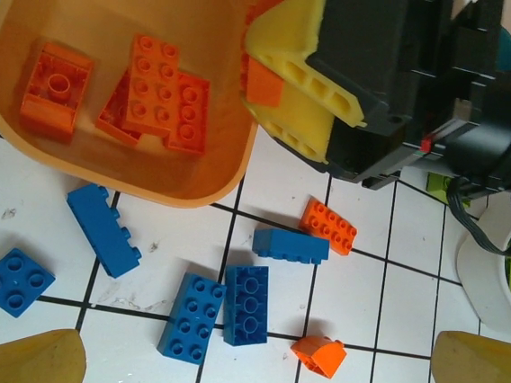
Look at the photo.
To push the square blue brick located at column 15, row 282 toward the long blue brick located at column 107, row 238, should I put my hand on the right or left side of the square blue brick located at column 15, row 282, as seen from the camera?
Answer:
Left
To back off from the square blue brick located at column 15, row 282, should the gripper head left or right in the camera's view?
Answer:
Right
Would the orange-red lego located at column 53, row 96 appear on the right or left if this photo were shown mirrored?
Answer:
Right
